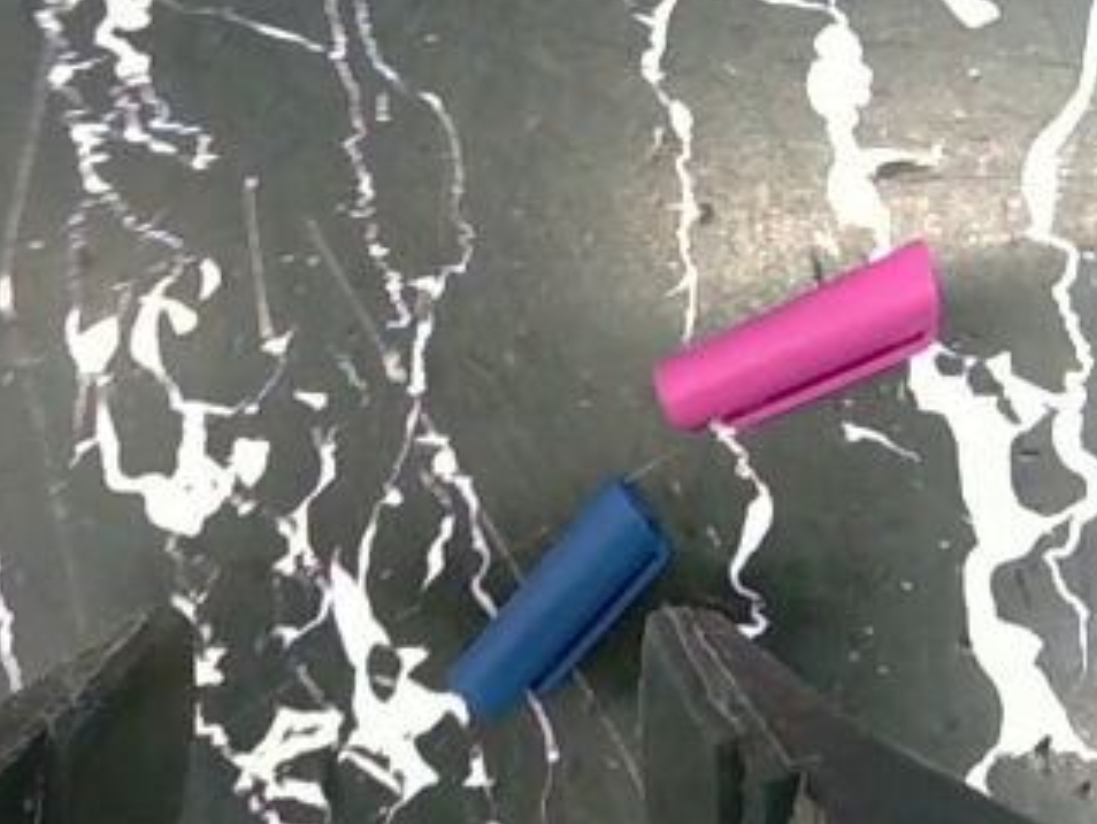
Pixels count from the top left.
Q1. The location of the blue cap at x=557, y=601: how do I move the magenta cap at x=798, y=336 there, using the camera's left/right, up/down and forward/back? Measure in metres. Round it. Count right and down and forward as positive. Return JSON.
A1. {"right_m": -0.03, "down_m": 0.04, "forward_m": 0.01}

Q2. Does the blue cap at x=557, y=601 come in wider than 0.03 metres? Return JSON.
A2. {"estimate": false}

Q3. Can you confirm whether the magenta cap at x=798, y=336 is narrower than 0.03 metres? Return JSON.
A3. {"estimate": true}

